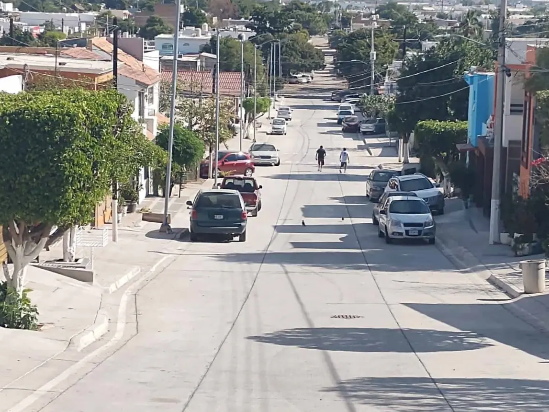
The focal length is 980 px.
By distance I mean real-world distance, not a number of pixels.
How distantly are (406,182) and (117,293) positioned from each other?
20.9 meters

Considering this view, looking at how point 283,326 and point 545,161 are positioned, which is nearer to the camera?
point 283,326

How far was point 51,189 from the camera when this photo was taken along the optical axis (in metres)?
15.1

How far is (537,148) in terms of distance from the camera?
3183cm

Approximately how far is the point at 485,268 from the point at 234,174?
28.1m

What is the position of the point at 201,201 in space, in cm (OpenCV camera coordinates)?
(-235, -13, 3178)

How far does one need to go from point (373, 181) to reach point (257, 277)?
21377 millimetres

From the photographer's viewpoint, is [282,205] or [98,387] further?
[282,205]

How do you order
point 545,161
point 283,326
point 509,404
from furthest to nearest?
point 545,161 > point 283,326 > point 509,404

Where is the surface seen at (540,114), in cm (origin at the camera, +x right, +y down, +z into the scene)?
(508, -175, 1868)

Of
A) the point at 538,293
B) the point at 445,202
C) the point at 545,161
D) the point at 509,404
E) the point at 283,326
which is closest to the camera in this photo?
the point at 509,404

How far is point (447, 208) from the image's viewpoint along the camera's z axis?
40697mm

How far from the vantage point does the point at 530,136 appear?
106ft

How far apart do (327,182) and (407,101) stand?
260 inches

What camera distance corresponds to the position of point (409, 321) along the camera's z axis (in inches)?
728

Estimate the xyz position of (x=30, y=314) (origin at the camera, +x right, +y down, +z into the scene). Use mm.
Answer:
(-3988, 1782, 16093)

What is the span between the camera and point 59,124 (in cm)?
1488

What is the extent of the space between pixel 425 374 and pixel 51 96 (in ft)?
25.3

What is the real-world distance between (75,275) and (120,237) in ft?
31.0

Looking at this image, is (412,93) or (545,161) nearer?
(545,161)

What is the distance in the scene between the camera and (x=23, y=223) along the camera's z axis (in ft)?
52.6

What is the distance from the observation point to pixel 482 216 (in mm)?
37222

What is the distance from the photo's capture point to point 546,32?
31918 millimetres
